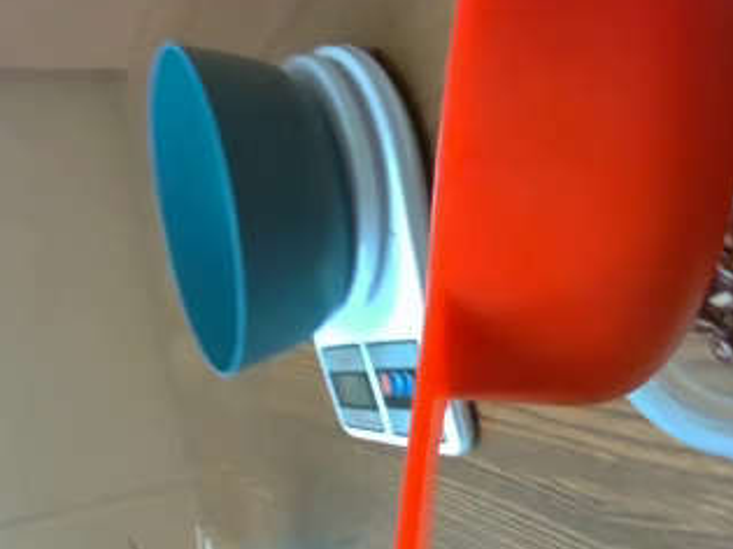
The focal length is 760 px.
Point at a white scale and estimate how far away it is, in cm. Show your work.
Pixel: (366, 340)
Edges: (347, 47), (390, 442)
Span in the image = sqrt((390 - 347)**2 + (442 - 47)**2) = 397 px
Actual span ~ 21.3 cm
Distance from the camera = focal length * actual span / span in the image = 760 * 21.3 / 397 = 40.8 cm
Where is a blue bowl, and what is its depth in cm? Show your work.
Pixel: (247, 166)
Edges: (229, 55), (278, 351)
Span in the image = sqrt((278 - 229)**2 + (351 - 55)**2) = 300 px
Actual span ~ 13.7 cm
Distance from the camera = focal length * actual span / span in the image = 760 * 13.7 / 300 = 34.7 cm
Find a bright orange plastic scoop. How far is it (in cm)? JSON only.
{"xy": [599, 68], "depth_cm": 8.5}
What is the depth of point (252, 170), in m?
0.320
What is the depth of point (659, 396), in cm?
16.6
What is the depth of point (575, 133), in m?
0.086
